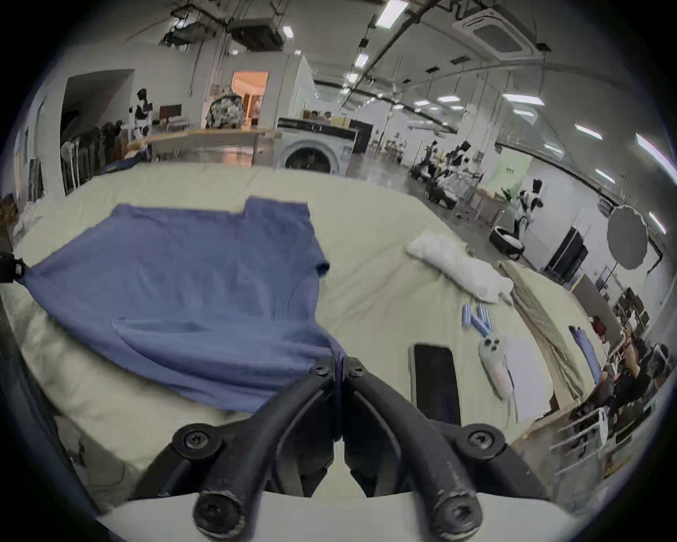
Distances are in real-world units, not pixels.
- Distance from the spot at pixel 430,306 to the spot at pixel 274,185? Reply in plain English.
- As the crow flies, the spot at pixel 274,185 to the spot at pixel 430,306 is 65.1 centimetres.
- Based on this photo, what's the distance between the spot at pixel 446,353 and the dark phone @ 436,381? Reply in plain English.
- The straight-line distance between the spot at pixel 446,353 and the dark phone @ 436,381 is 5.9 centimetres.
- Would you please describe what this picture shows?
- A robot gripper holds the edge of a blue garment spread on a pale cloth-covered table, with a dark phone and other small items nearby, in a large workshop-like room with a washing machine and robots in the background.
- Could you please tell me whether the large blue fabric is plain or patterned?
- Plain, solid blue
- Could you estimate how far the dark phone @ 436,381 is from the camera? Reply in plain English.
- Looking through the camera, the dark phone @ 436,381 is about 24.9 centimetres away.
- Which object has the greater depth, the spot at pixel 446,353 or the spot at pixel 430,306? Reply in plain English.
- Of the spot at pixel 446,353 and the spot at pixel 430,306, the camera is farther from the spot at pixel 430,306.
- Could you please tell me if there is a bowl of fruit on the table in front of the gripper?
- No, there is no bowl of fruit on the table.
